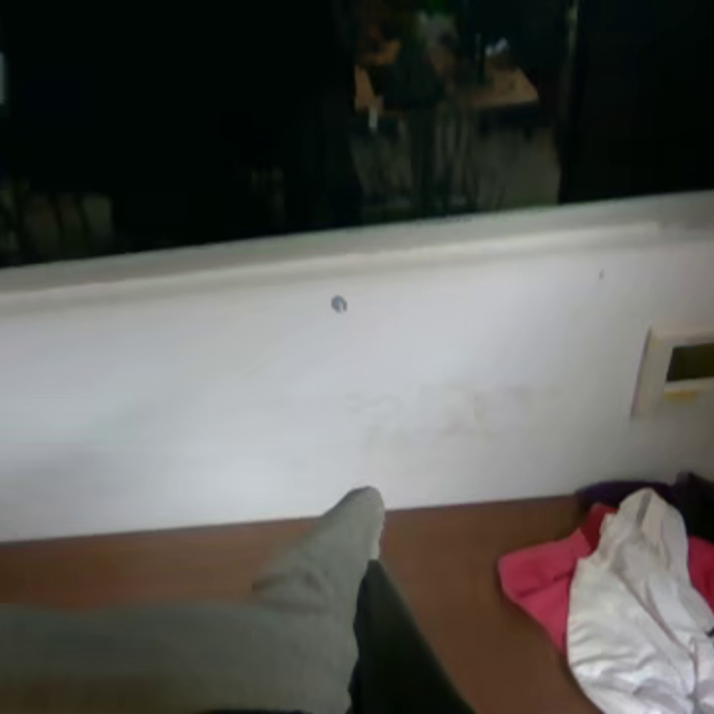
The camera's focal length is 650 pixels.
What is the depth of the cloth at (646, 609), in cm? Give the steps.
Real size ≈ 14.7 cm
Edge pixels: (568, 625), (702, 599)
Size in pixels = √((702 − 568)² + (625 − 599)²) = 136 px
Depth = focal length × real size / size in pixels = 650 × 14.7 / 136 = 70.3 cm
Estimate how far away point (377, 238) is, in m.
0.69
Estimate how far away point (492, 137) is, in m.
0.66
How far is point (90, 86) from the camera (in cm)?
61.8
